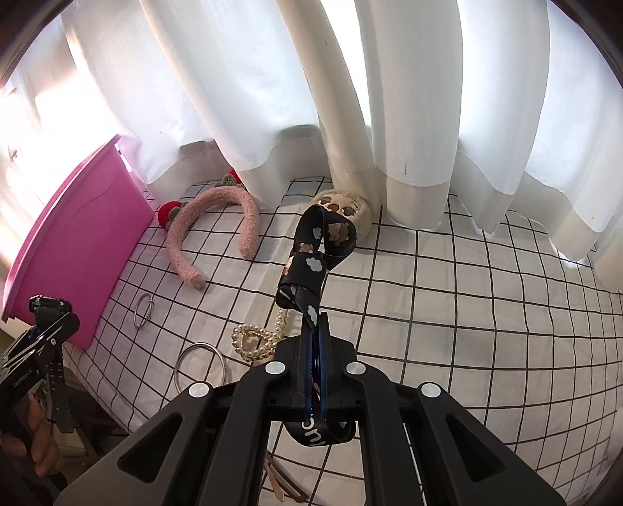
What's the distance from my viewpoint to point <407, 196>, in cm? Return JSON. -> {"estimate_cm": 23.0}
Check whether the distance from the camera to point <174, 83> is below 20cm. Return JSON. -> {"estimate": false}
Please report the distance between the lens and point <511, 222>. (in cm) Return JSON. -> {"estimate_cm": 24.6}
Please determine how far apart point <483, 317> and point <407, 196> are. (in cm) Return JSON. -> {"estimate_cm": 15.0}
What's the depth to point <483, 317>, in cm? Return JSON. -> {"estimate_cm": 19.6}
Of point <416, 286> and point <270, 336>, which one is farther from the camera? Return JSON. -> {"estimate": "point <416, 286>"}
